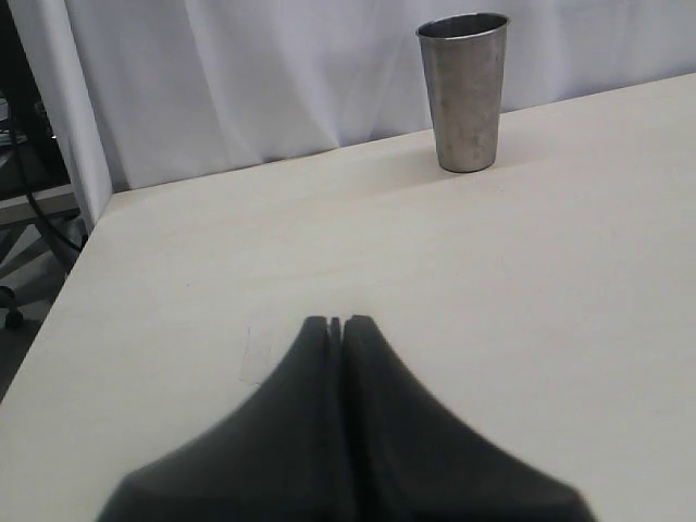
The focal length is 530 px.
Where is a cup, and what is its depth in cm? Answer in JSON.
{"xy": [467, 89], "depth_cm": 51.0}
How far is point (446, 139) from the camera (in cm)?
55.3
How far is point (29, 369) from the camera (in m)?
0.417
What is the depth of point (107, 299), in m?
0.479
